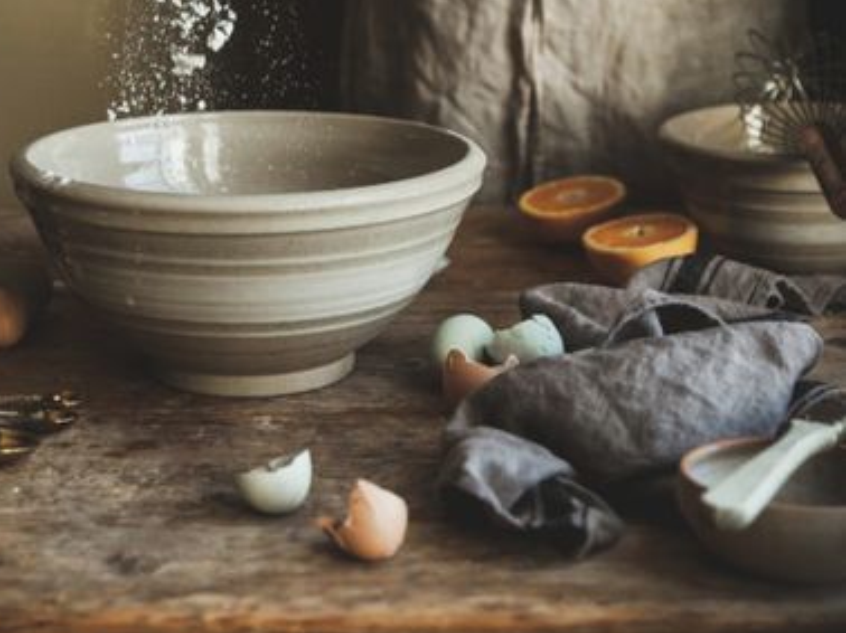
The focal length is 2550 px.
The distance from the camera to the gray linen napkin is 4.8 feet.
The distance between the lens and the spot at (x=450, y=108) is 7.8 feet.
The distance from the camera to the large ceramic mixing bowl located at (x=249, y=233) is 5.0 feet.
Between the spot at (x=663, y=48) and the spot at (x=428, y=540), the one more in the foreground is the spot at (x=428, y=540).
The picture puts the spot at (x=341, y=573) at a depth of 4.5 feet.
